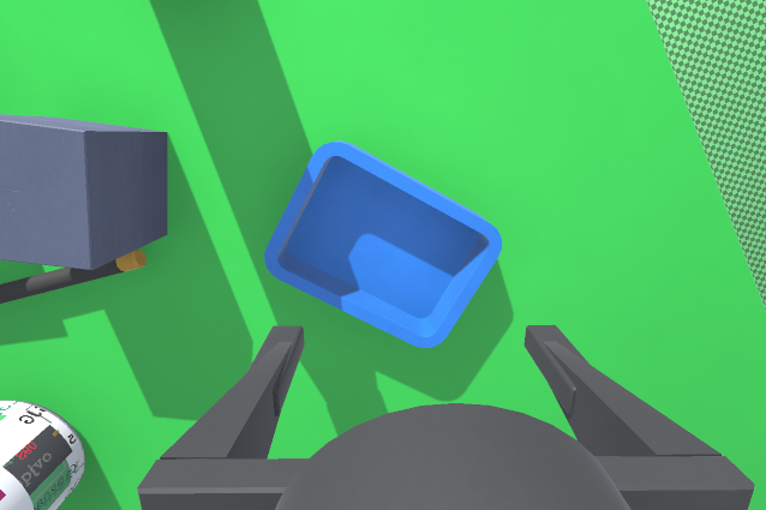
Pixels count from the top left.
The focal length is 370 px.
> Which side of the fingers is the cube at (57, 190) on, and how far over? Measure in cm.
That's 13.0 cm to the left.
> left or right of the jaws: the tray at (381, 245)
left
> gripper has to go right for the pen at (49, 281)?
no
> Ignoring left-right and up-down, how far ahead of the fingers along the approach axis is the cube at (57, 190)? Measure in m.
It's 0.030 m.
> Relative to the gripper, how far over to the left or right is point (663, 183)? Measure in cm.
Close to 13.7 cm to the right.
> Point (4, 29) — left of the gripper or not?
yes
